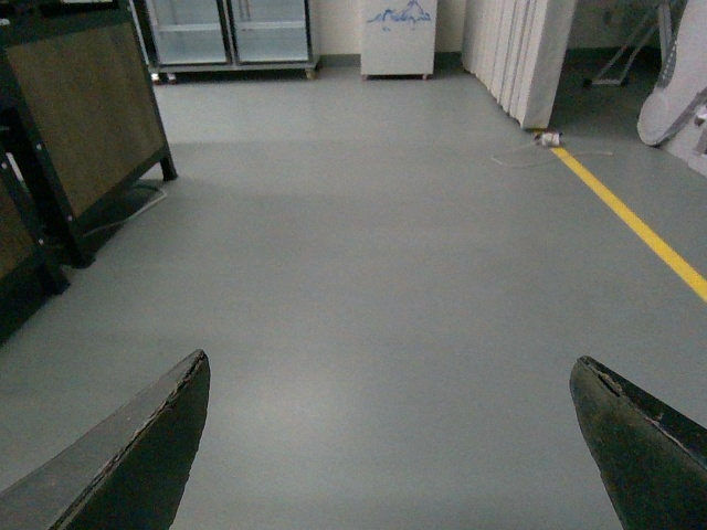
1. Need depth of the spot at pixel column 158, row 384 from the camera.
About 83 mm from the camera.
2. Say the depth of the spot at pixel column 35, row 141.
Somewhere near 1069 mm.
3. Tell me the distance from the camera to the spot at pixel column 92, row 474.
About 63 mm.
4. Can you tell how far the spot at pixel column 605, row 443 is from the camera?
About 86 mm.
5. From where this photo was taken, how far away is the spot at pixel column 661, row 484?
The camera is 74 mm from the spot at pixel column 661, row 484.
